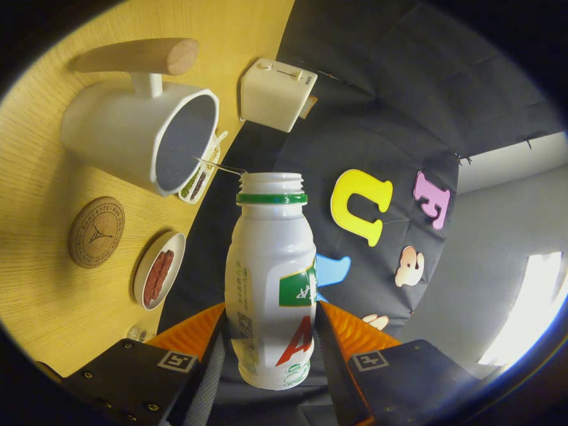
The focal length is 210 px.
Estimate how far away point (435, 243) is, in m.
0.879
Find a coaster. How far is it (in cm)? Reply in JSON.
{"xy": [95, 233], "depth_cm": 15.6}
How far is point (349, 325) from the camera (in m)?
0.099
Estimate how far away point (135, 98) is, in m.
0.076
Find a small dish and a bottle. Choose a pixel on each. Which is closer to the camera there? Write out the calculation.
Small dish: at (172, 250), depth ~ 38.0 cm
Bottle: at (273, 251), depth ~ 9.3 cm
Depths: 9.3 < 38.0
Answer: bottle
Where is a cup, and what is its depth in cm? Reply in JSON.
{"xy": [138, 124], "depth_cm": 8.0}
